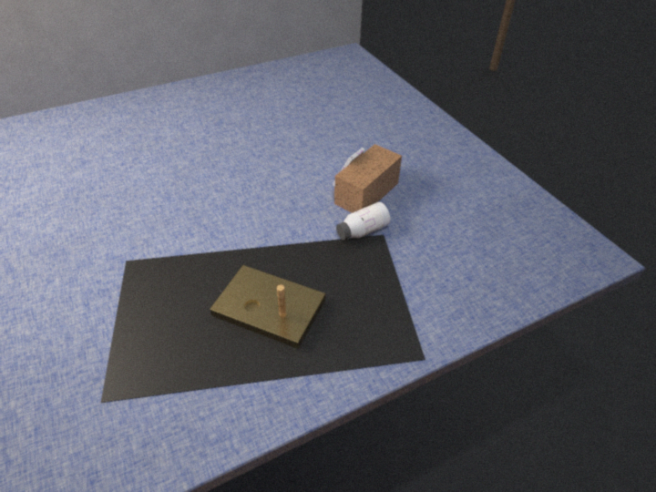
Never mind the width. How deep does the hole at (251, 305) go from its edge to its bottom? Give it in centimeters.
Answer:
0.8 centimeters
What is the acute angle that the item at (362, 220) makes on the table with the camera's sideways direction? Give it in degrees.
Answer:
32°
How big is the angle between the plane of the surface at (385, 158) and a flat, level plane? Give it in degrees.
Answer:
0°
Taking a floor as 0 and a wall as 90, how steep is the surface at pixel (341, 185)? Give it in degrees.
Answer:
89°
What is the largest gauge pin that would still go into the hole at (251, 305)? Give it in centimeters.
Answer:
2.5 centimeters
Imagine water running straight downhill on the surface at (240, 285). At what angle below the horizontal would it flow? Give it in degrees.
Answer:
0°
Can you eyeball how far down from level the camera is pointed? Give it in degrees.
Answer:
45°
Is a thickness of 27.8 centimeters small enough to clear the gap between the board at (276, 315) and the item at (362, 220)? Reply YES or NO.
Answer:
NO
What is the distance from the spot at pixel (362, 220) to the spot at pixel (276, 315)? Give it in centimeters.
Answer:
23.9 centimeters
